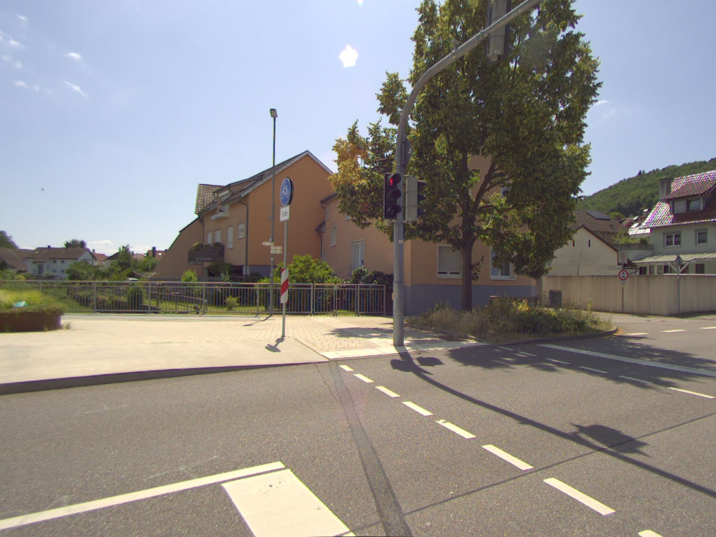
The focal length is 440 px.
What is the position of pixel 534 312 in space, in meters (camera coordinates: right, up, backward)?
(4.88, -1.17, -12.12)

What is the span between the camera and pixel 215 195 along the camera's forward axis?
3535 centimetres

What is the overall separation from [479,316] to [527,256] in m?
5.51

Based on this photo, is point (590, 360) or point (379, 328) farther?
point (379, 328)

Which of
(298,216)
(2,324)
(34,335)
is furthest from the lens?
(298,216)

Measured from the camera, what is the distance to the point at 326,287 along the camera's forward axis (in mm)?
20594

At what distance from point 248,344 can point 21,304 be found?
18.6ft

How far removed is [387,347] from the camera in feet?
27.4

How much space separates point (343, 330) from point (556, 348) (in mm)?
4882

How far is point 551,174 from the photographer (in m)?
11.3

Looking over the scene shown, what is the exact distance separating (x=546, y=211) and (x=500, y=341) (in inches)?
187

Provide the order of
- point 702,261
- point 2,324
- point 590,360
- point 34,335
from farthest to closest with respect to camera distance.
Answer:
1. point 702,261
2. point 2,324
3. point 34,335
4. point 590,360

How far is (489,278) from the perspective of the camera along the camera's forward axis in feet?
67.8

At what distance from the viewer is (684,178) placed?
42.5 metres

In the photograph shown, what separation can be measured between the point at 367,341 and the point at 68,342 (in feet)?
17.6

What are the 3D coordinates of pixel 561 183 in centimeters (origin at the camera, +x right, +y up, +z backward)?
(531, 213, -1143)

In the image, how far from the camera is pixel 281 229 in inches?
1199

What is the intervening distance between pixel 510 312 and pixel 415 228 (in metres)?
3.90

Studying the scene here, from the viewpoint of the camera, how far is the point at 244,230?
30.2 metres

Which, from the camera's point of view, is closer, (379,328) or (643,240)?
(379,328)

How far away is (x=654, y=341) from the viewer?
10448mm

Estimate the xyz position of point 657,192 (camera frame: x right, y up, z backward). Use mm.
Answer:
(29601, 7251, -43254)

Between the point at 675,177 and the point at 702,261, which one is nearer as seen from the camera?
the point at 702,261
